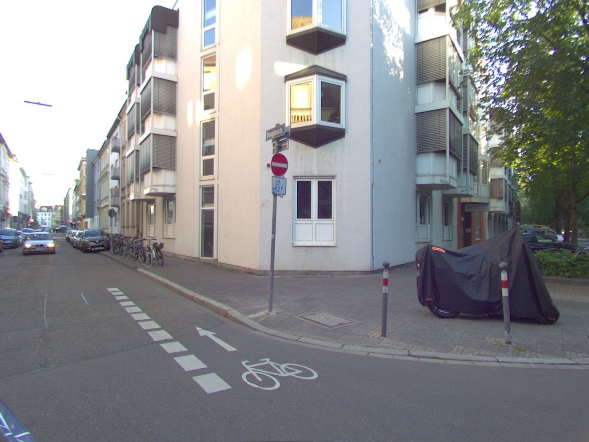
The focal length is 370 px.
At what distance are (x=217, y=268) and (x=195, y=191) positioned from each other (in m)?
4.21

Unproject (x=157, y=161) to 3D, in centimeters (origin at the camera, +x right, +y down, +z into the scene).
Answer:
(-701, -293, 1854)

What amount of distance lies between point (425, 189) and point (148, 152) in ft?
45.4

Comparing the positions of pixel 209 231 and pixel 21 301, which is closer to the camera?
pixel 21 301

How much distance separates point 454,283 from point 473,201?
2071 centimetres

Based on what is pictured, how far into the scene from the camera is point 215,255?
1565cm

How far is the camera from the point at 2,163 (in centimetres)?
5052

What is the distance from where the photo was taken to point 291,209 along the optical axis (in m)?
11.3

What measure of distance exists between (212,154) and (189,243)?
4.26 metres

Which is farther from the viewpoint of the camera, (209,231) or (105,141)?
(105,141)

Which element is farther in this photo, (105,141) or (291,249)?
(105,141)

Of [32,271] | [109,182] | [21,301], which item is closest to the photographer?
[21,301]

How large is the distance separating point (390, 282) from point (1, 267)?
53.0ft

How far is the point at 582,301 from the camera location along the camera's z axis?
7.84 m

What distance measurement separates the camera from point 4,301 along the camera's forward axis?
7.71 meters

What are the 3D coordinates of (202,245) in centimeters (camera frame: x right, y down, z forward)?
(-417, 106, 1650)

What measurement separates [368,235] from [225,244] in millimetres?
5231

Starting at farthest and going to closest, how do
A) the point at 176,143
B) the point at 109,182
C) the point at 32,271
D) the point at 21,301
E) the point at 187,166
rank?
1. the point at 109,182
2. the point at 176,143
3. the point at 187,166
4. the point at 32,271
5. the point at 21,301

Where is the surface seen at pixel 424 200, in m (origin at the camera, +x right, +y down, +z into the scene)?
(6.55, -0.99, 18.76)

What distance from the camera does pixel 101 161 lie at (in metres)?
50.4

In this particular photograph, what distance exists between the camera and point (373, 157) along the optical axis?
37.9 feet

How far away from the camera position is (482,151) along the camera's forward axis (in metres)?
25.1

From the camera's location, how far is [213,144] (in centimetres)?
1630
